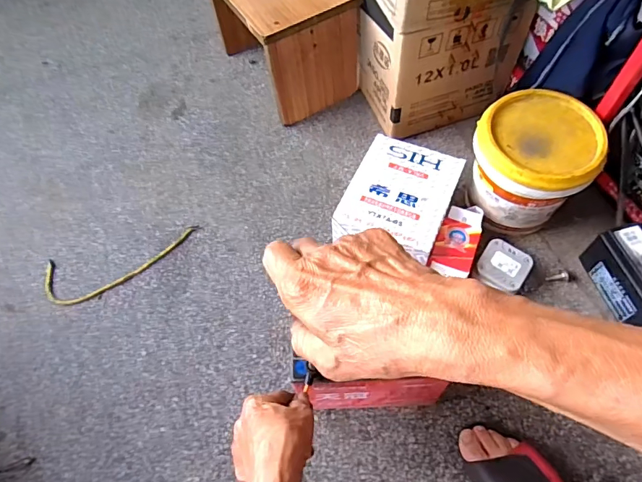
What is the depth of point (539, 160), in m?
0.615
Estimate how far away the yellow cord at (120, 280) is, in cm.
75.1
